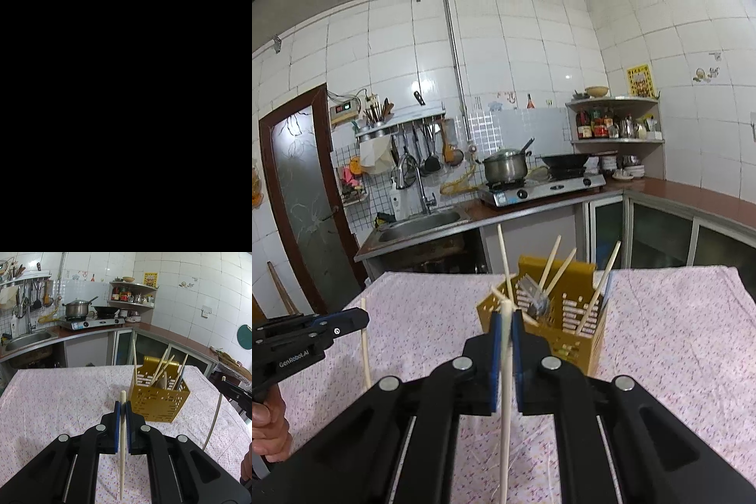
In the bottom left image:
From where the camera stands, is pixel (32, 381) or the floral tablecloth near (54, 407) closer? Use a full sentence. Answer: Of pixel (32, 381) and the floral tablecloth near (54, 407), nearest the camera position is the floral tablecloth near (54, 407).
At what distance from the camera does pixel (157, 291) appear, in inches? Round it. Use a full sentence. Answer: Pixel (157, 291) sits 60 in from the camera.
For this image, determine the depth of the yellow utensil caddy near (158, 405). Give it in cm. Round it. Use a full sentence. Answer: The yellow utensil caddy near (158, 405) appears at a camera distance of 31 cm.
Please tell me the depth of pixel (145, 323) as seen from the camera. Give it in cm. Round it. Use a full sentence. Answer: From the viewpoint of this photo, pixel (145, 323) is 189 cm away.
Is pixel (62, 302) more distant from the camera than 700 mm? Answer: Yes.
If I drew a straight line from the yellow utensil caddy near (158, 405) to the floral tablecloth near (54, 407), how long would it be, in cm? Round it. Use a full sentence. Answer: distance from the yellow utensil caddy near (158, 405) to the floral tablecloth near (54, 407) is roughly 31 cm
